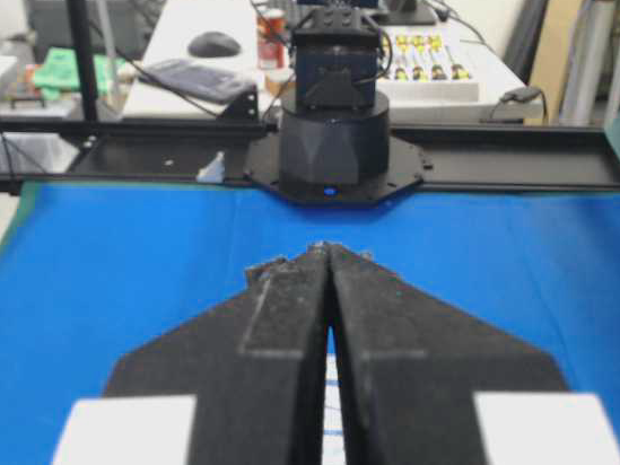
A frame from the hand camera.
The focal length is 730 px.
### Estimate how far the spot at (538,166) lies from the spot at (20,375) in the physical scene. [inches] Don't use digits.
twenty-four inches

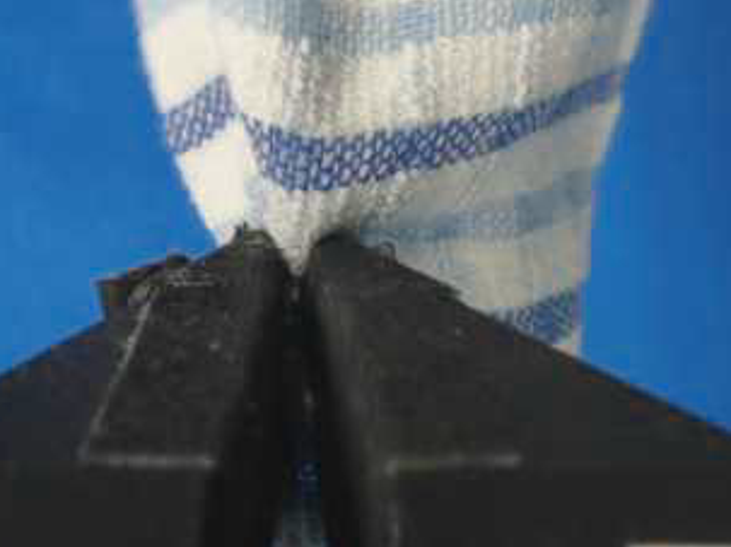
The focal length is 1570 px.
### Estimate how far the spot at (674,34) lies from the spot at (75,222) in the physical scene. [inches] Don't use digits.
five inches

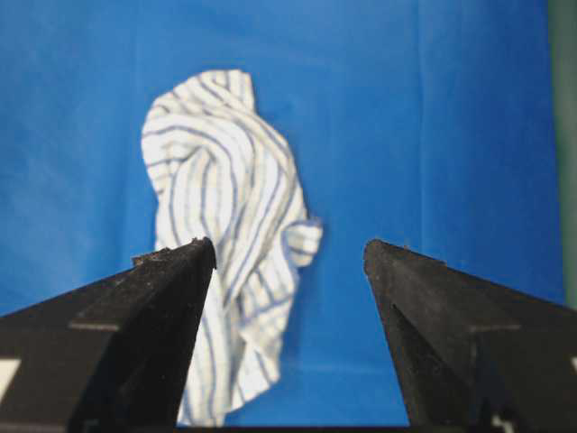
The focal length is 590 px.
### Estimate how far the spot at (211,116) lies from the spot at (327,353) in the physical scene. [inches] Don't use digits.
nine inches

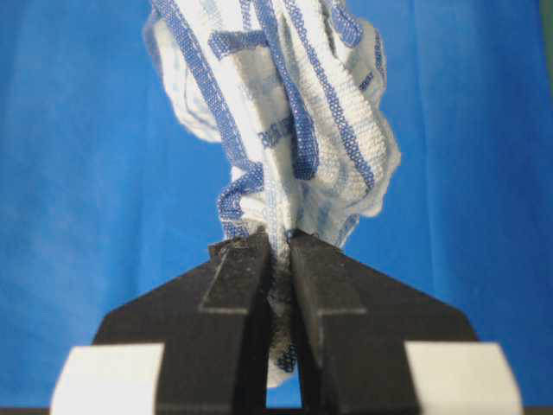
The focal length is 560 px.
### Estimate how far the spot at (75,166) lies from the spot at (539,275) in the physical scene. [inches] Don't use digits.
seventeen inches

